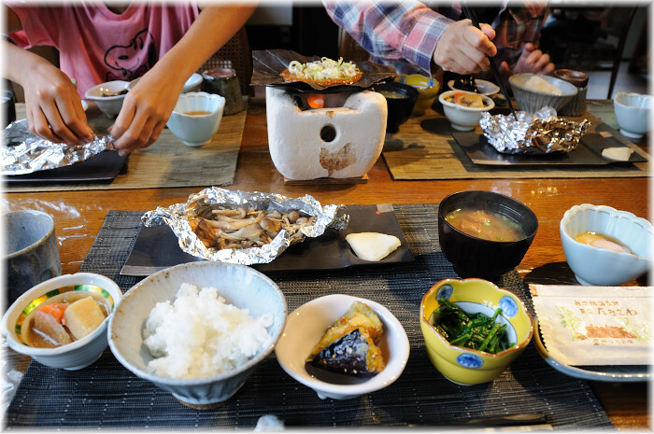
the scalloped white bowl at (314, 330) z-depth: 0.399 metres.
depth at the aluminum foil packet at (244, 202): 0.543 metres.
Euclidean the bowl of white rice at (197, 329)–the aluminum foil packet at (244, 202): 0.208 metres.
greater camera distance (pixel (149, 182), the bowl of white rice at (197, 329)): Pixel (149, 182).
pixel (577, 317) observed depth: 0.407 metres.
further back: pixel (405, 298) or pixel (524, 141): Pixel (524, 141).
